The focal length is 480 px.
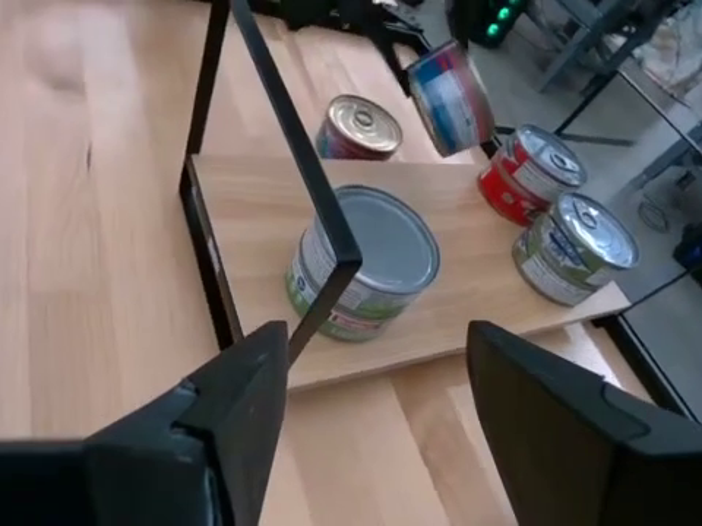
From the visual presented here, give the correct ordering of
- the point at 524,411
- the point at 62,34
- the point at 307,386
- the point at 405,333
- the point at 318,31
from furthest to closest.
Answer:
the point at 318,31 > the point at 62,34 > the point at 405,333 > the point at 307,386 > the point at 524,411

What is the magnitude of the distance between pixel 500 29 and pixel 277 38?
3.303 meters

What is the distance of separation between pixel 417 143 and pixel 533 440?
1.758 feet

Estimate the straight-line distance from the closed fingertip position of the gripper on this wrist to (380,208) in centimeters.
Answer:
21.3

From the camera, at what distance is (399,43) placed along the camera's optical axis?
745 millimetres

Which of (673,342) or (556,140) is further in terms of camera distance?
(673,342)

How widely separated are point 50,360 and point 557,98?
3.670m

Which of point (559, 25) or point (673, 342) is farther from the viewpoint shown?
point (559, 25)

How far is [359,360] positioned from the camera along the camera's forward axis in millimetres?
317

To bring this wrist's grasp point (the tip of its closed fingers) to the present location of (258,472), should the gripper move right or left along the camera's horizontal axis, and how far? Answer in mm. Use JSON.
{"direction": "left", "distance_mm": 24}

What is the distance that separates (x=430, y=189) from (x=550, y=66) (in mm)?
3421

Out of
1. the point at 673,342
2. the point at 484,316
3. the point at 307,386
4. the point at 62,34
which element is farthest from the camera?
the point at 673,342

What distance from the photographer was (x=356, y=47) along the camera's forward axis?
2.232 feet

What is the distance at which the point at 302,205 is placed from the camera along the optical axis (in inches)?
14.97

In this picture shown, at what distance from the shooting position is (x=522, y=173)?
0.457 m

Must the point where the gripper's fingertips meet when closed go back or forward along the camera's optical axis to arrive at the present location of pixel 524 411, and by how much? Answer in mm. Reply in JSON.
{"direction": "back", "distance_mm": 22}

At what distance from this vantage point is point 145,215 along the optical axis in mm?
364

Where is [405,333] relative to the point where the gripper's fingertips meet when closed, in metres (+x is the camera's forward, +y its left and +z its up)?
(0.237, -0.032, -0.033)

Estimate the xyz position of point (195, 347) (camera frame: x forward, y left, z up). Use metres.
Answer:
(0.319, 0.105, -0.057)

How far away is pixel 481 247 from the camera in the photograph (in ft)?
1.457

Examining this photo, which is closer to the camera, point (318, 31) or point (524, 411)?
point (524, 411)

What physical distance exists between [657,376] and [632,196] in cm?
271.0

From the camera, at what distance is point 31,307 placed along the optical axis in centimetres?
28.9

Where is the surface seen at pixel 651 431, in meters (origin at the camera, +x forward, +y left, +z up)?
(0.061, -0.038, -0.021)

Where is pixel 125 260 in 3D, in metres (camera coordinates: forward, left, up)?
(0.334, 0.161, 0.002)

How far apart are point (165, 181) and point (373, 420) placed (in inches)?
9.98

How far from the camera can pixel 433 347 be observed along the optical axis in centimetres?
35.0
